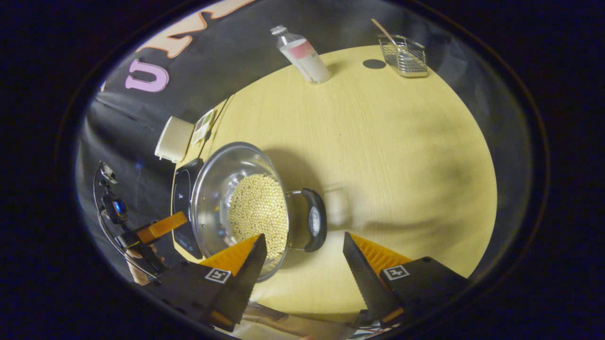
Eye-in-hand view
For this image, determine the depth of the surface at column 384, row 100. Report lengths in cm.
21.6
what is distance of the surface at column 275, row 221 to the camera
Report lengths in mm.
247
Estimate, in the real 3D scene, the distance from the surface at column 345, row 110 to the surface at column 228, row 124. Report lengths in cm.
37.7
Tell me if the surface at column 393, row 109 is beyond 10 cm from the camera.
Yes.
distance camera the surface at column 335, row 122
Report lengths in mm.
252
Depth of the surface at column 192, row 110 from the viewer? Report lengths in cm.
49.5
